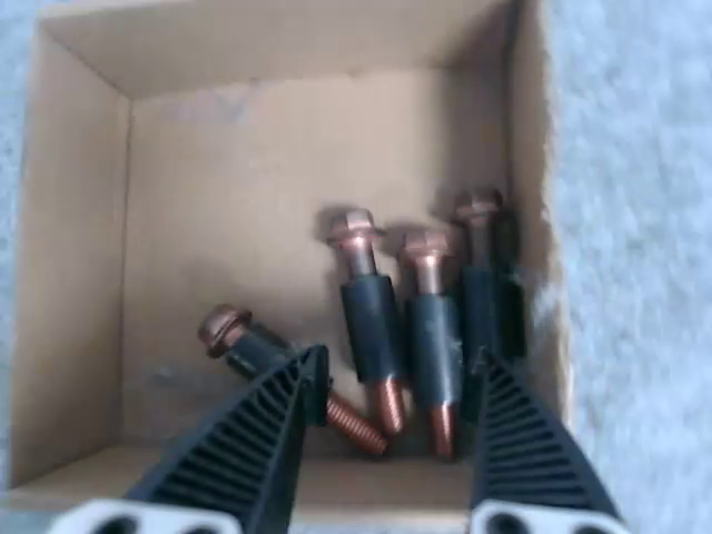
Any idea how far the cardboard box @ 78,255 is from pixel 589,237? Tell me briefly.
That's roughly 176mm.

Report the point-to-point distance between pixel 553,368 and pixel 378,424. Tell me briefly.
Somewhere around 68mm.

Depth estimate for the cardboard box @ 78,255, please. Tell me briefly.
Roughly 173mm.

